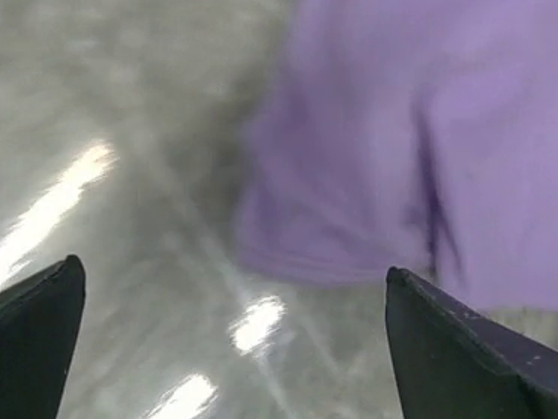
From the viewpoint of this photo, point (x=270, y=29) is 11 in away.
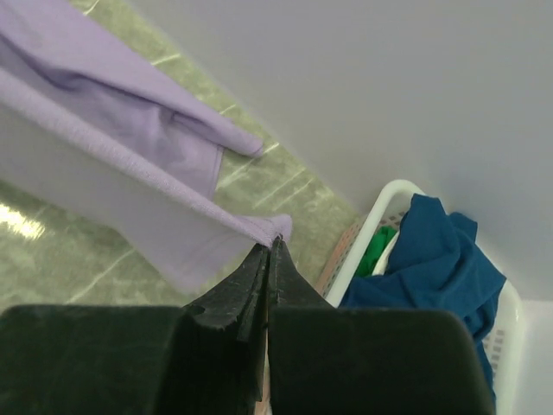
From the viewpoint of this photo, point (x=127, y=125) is 13 in away.
